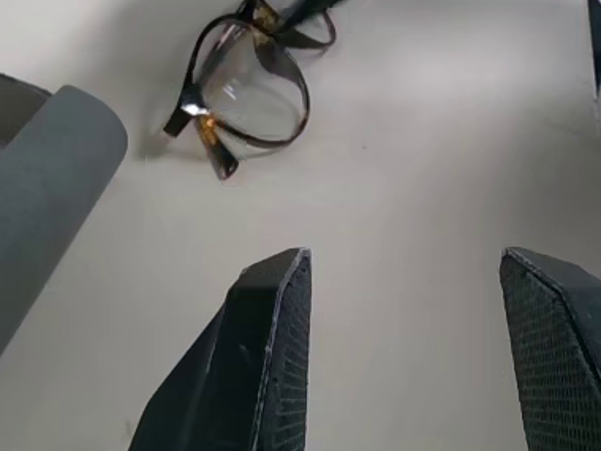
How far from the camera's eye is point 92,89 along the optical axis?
223 mm

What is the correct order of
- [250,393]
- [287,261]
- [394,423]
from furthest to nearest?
1. [394,423]
2. [287,261]
3. [250,393]

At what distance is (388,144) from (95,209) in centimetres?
10.1

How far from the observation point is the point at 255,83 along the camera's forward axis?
0.236m

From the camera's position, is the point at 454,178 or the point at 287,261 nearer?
the point at 287,261

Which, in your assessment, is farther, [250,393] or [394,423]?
[394,423]

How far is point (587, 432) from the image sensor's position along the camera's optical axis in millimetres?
62

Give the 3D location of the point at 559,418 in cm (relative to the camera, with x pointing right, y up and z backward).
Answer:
(3.0, -2.2, -7.1)

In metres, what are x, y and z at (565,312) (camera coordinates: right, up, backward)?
(0.030, -0.010, -0.070)

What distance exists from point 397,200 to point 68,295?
103 mm

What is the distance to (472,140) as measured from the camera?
23.2 cm

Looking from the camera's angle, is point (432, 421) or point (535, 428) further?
point (432, 421)

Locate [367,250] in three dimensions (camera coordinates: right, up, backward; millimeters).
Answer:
(21, -8, -188)

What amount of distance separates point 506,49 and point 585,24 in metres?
0.063

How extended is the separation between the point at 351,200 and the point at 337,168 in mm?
15

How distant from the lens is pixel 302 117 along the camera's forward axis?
22.7cm

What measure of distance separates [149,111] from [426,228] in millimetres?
103

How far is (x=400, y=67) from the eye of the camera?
258 millimetres

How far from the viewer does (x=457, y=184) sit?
21.4 cm

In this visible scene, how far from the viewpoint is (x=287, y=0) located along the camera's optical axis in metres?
0.273

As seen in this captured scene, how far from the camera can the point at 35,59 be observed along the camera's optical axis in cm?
23.1

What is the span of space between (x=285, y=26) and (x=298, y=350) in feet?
0.609

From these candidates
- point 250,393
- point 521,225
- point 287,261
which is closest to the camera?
point 250,393
